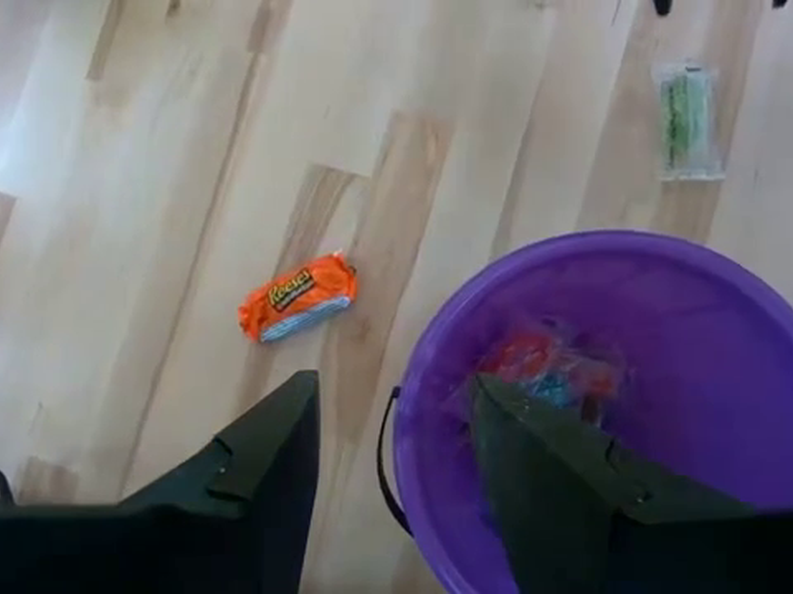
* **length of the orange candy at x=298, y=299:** 3.2 inches
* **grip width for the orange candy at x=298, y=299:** 1.4 inches
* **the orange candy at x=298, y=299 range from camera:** 13.3 inches
